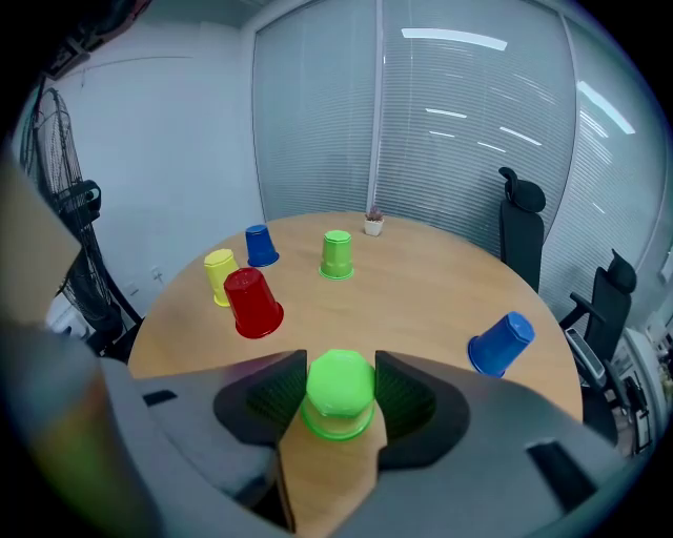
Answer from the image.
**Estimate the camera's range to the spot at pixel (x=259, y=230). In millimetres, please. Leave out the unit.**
304

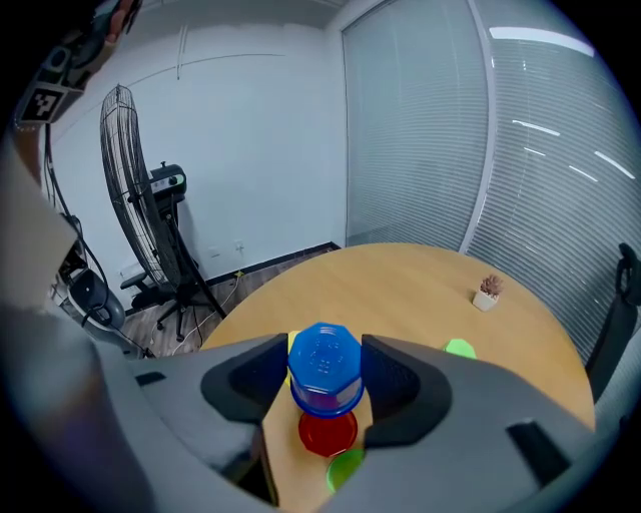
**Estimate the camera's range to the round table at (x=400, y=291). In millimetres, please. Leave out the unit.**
338

